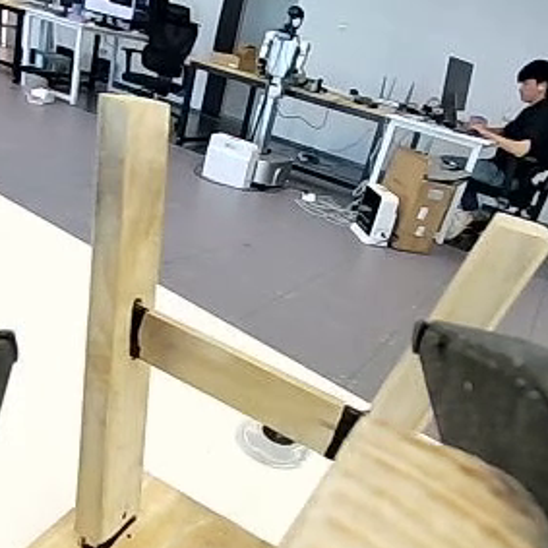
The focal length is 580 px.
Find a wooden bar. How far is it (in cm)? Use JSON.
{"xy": [262, 392], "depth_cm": 21.9}
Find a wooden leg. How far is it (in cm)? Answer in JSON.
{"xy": [119, 417], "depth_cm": 25.3}
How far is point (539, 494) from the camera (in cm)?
6.6
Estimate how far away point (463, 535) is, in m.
0.07
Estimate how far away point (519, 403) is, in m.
0.07
